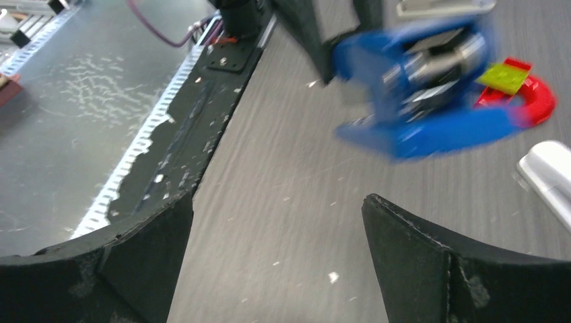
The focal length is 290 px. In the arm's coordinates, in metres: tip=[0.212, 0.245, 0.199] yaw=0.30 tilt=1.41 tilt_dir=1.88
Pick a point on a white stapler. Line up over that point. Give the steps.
White stapler: pixel (544, 167)
Where the gripper would land: (292, 271)
Offset right in the picture: about 0.269 m
Offset up in the picture: about 0.089 m
Picture right, in the arm's axes = (cos(yaw), sin(yaw)) = (cos(0.30), sin(0.30)) = (0.955, 0.296)
Picture up, in the arm's axes = (-sin(yaw), cos(yaw)) = (-0.296, 0.955)
Move = offset right * picture right + offset up * picture up = 0.269 * (0.955, 0.296) + 0.089 * (-0.296, 0.955) = (0.231, 0.165) m
Goal = tip + move = (0.212, 0.245) + (0.231, 0.165) = (0.443, 0.410) m
Length of the move = sqrt(0.231^2 + 0.165^2) = 0.284 m
Lined up before moving (within 0.02 m)? 0.284 >= 0.02, so no
